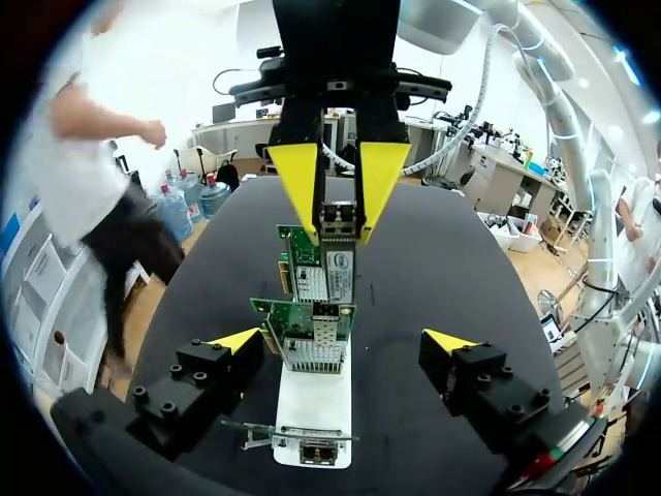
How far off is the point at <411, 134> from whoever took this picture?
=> 91.1 in.
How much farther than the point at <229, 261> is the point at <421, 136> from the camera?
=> 78.5 in.
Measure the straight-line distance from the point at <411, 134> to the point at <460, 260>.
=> 99.1 in.
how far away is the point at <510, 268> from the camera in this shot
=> 14.8 in.
